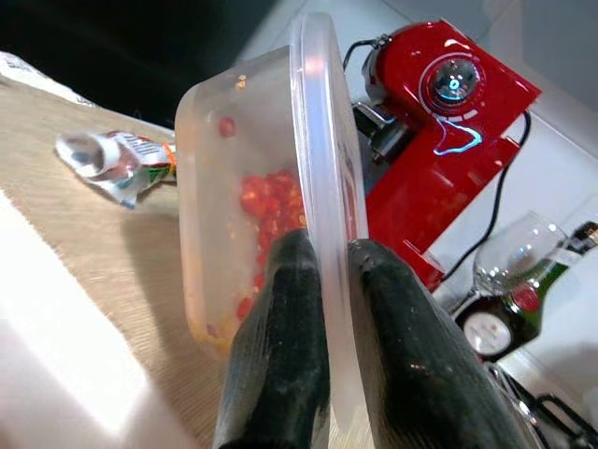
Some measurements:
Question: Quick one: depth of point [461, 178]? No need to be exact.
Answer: 17 in

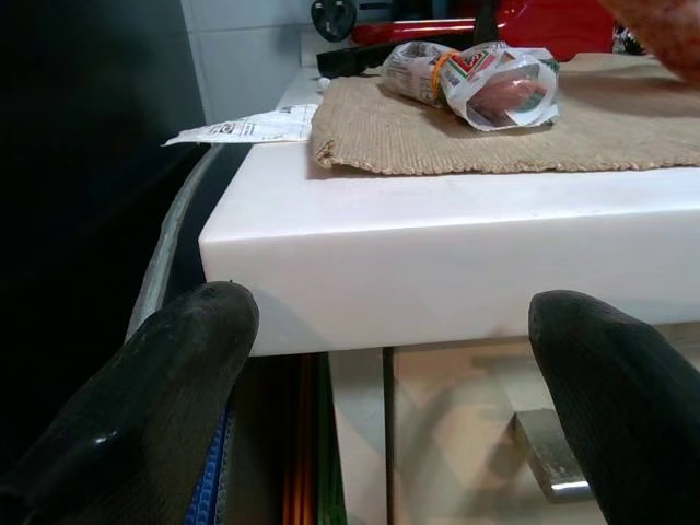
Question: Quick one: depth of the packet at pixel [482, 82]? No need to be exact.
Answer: 7 in

